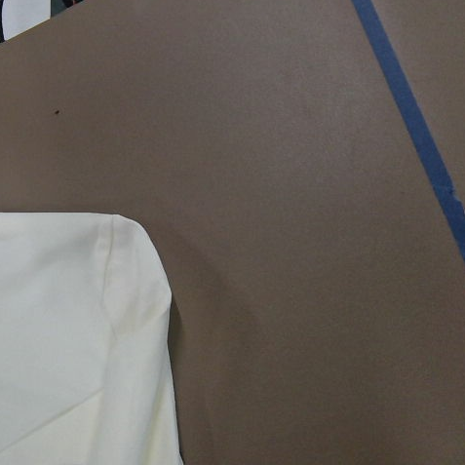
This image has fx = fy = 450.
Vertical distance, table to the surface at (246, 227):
0 in.
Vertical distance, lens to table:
11 in.
